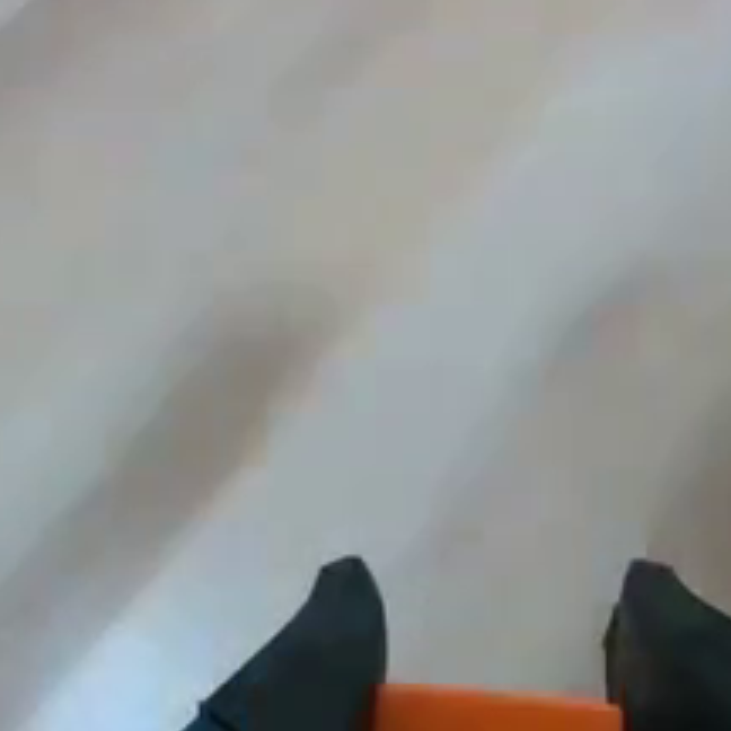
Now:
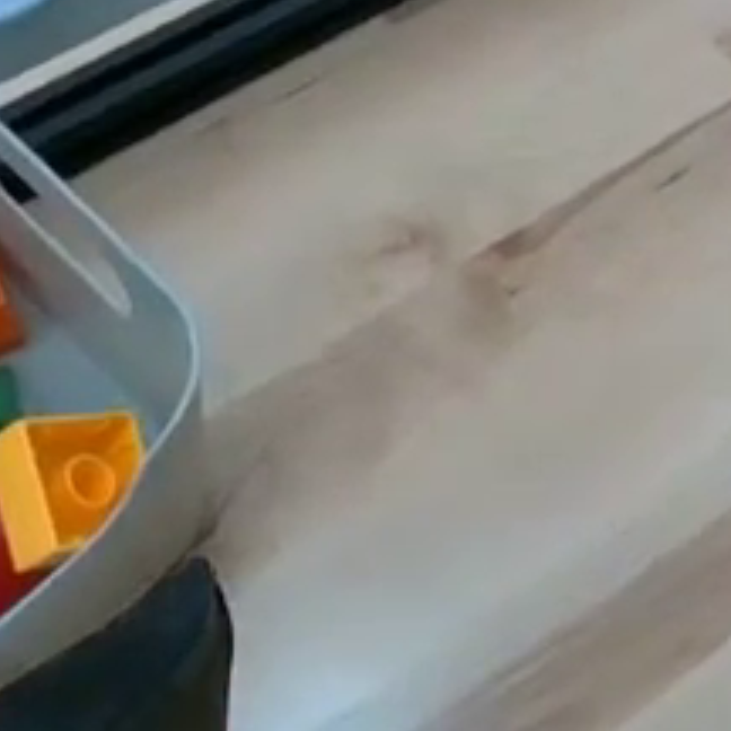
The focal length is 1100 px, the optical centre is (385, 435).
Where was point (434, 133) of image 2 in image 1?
out of view
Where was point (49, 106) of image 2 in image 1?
out of view
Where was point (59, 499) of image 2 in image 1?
out of view
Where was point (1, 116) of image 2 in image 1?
out of view
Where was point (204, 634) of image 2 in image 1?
on the gripper
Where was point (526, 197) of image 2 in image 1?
out of view
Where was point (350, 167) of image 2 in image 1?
out of view
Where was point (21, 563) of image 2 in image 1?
out of view
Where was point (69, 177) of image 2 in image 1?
out of view
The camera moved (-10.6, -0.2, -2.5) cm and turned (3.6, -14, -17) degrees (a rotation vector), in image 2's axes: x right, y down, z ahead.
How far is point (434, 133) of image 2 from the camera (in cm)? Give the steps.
Match in image 1: out of view, so can't triangulate
Depth by eye ≈ 35.1 cm
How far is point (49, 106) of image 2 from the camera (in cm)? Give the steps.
Match in image 1: out of view, so can't triangulate
Depth by eye ≈ 33.0 cm
